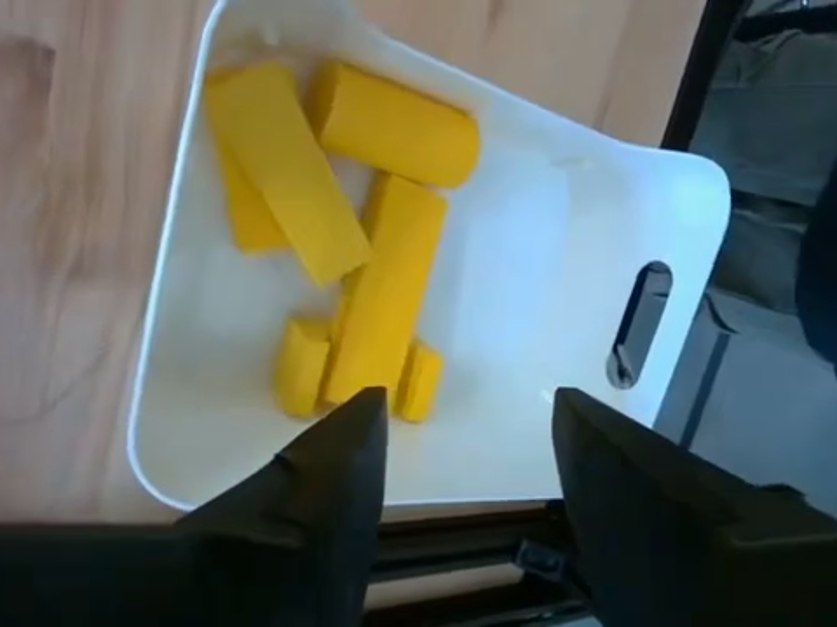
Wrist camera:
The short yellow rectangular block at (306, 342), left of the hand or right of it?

Pretty sure it's left.

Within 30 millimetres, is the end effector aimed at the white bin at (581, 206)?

no

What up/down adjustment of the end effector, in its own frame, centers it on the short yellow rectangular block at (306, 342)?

Shift 25 millimetres down.

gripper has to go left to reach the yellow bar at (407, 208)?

yes

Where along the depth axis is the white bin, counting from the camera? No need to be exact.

I'd estimate 269 millimetres.

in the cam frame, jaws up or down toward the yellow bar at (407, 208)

Up, in the camera frame.

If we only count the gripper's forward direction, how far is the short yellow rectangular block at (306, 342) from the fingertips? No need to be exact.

99 millimetres ahead.

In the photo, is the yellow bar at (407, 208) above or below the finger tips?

The yellow bar at (407, 208) appears above the finger tips in the photo.

